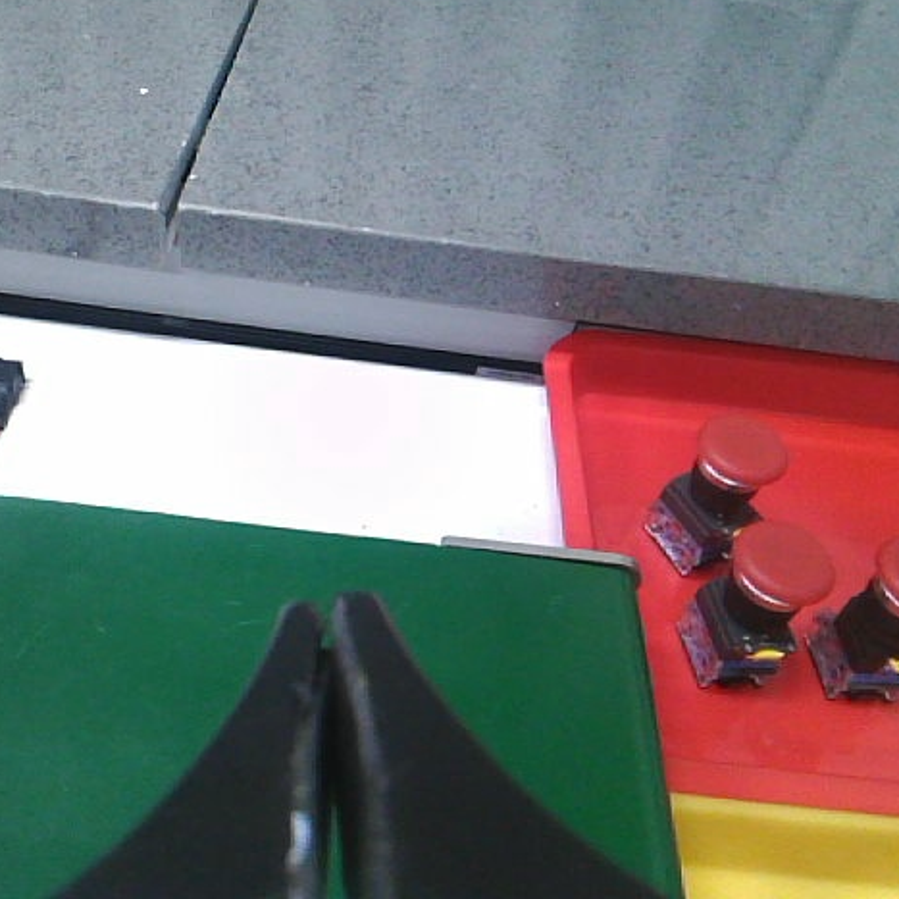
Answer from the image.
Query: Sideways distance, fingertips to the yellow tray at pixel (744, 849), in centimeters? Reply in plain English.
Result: In the left-right direction, the yellow tray at pixel (744, 849) is displaced from the claw by 15.3 centimeters right.
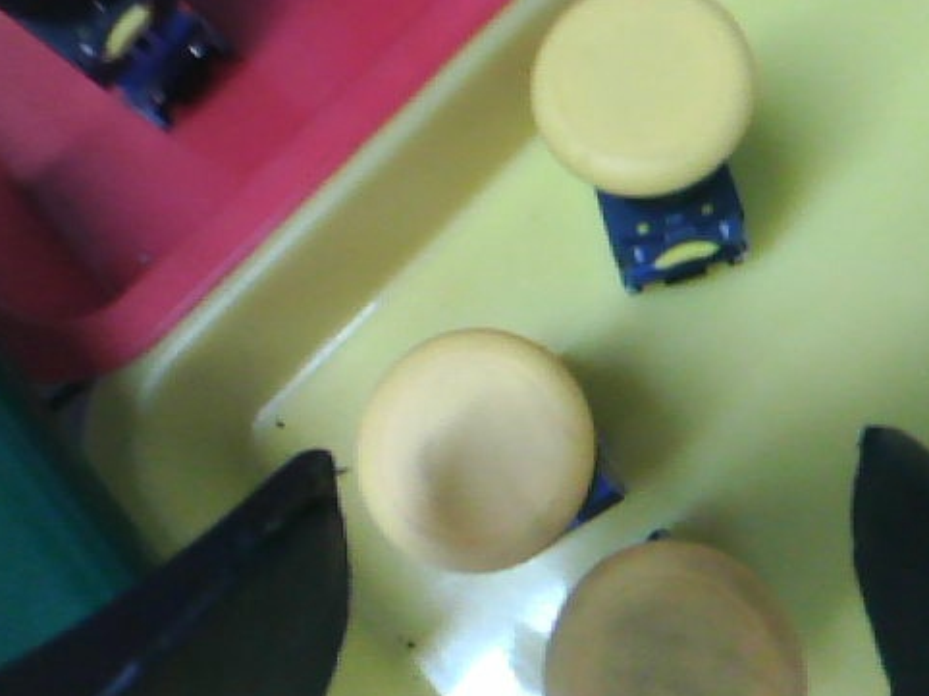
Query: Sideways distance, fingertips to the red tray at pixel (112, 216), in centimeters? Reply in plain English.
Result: In the left-right direction, the red tray at pixel (112, 216) is displaced from the claw by 13.0 centimeters left.
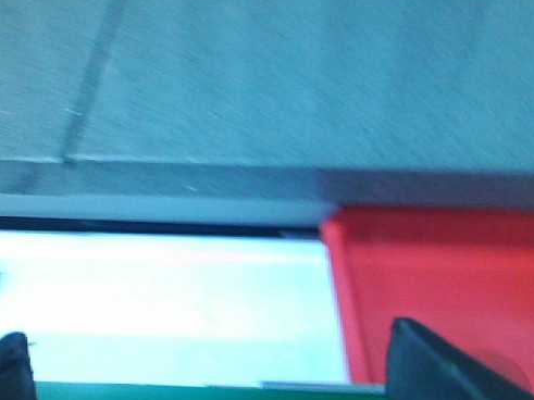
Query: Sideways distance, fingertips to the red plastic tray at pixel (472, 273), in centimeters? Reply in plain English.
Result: In the left-right direction, the red plastic tray at pixel (472, 273) is displaced from the claw by 21.8 centimeters right.
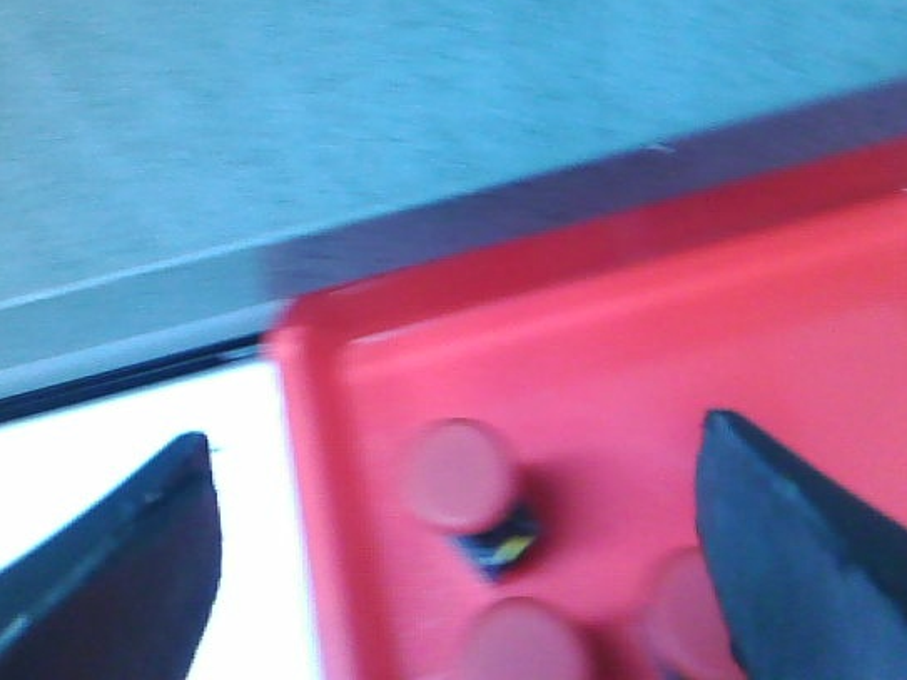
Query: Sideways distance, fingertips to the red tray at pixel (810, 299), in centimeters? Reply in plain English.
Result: In the left-right direction, the red tray at pixel (810, 299) is displaced from the claw by 15.2 centimeters right.
